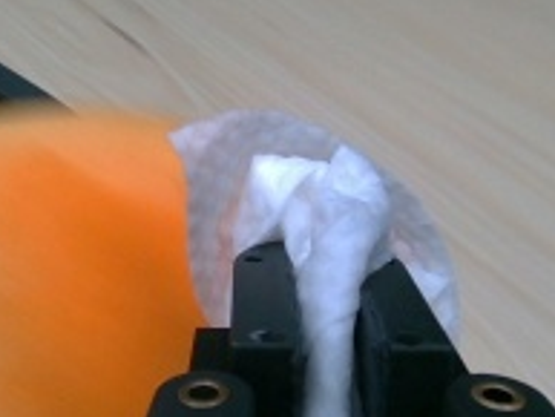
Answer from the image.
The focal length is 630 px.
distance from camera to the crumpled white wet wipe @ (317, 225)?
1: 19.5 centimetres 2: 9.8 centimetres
2: 9.8 centimetres
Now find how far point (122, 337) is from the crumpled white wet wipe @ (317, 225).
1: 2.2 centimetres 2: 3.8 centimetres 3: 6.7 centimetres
2: 3.8 centimetres
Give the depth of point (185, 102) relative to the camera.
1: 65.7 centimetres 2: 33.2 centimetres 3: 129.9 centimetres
2: 33.2 centimetres
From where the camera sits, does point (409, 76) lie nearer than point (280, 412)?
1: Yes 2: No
2: No
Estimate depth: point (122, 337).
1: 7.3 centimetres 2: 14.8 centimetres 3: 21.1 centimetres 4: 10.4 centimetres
4: 10.4 centimetres
